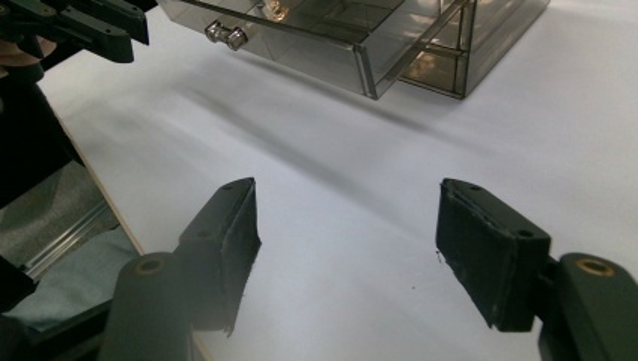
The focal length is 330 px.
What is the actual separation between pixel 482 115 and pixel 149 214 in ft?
0.800

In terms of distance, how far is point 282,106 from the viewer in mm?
276

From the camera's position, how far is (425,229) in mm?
179

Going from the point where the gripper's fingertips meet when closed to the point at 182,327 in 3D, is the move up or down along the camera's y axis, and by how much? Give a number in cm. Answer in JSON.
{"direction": "down", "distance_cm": 1.7}

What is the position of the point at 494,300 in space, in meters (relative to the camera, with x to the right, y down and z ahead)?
(0.041, 0.028, 0.075)

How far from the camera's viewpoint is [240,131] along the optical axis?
0.888 feet

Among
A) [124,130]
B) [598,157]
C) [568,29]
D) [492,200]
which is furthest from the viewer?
[124,130]

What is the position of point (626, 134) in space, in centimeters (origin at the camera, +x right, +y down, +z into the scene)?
(17.3, -2.5, 18.2)

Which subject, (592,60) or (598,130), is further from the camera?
(592,60)

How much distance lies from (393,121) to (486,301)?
6.74 inches

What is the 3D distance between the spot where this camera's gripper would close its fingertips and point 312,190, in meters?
0.104

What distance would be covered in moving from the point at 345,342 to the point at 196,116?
0.767 feet

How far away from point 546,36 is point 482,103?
0.279 feet

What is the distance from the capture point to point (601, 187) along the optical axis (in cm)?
16.8

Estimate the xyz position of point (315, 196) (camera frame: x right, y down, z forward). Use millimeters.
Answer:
(-2, 10, 211)

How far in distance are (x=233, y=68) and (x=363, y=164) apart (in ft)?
0.638

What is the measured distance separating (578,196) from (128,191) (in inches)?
11.88

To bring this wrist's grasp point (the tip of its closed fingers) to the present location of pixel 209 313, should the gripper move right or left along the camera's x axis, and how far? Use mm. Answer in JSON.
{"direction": "left", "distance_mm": 33}

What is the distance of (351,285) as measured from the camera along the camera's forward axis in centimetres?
17.1

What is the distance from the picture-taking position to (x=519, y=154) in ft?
0.630

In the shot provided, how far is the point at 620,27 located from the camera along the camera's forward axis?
9.09 inches

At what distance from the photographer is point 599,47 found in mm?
225

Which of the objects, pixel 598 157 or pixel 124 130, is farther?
pixel 124 130

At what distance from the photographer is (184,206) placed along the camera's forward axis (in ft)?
0.773

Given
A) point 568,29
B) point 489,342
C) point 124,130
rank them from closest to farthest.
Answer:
point 489,342 < point 568,29 < point 124,130

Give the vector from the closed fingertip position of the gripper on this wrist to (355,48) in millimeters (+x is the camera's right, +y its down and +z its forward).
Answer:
(7, -62, 26)

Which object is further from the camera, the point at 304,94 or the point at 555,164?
the point at 304,94
